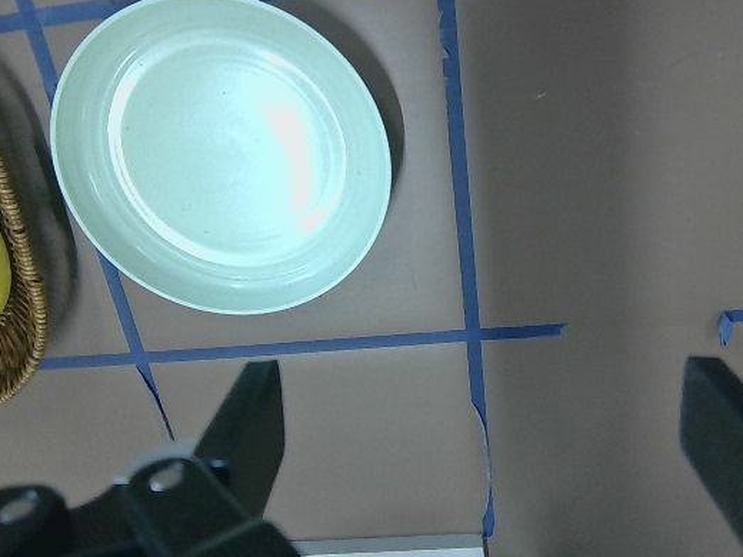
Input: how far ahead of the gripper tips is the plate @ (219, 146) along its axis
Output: approx. 24.8 cm
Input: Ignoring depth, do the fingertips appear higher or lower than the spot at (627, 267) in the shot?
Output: lower
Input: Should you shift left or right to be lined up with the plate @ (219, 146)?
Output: left
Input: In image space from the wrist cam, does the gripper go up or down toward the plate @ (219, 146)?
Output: up
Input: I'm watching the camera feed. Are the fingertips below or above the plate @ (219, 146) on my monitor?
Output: below
